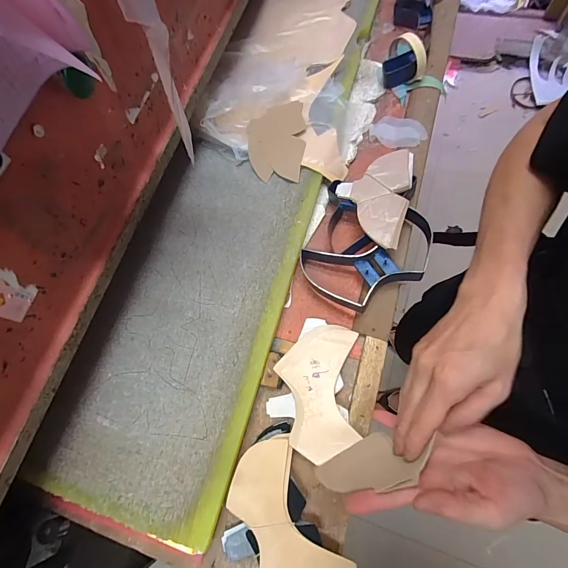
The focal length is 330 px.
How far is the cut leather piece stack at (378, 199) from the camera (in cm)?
52.1
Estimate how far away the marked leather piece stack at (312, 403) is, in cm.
46.8
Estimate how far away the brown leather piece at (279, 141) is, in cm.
60.3
